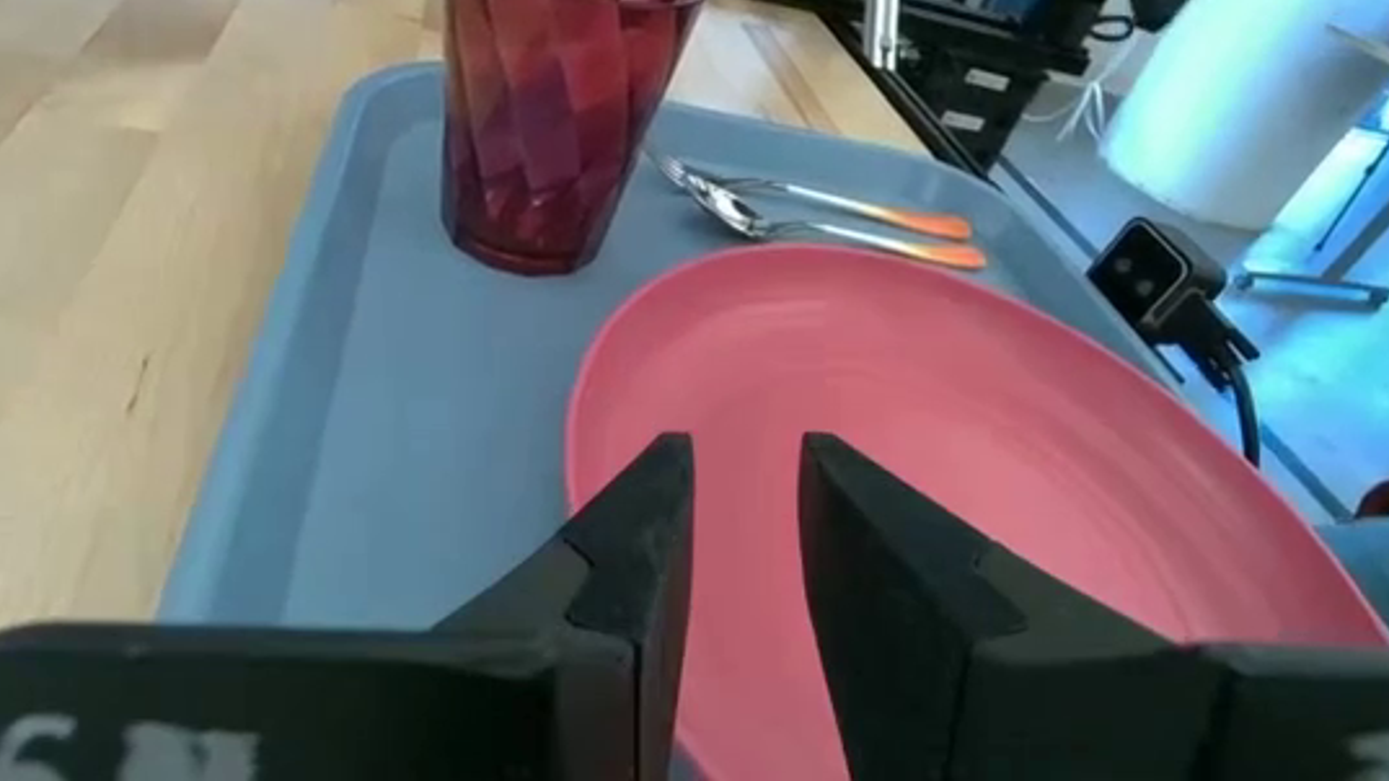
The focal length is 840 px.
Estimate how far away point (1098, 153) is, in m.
3.53
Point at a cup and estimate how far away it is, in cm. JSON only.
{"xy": [572, 3], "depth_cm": 26.0}
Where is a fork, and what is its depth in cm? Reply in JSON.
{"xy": [947, 226], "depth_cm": 45.7}
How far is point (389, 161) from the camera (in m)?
0.37
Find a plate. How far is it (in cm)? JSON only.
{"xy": [787, 340], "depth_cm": 33.3}
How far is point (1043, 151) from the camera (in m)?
3.39
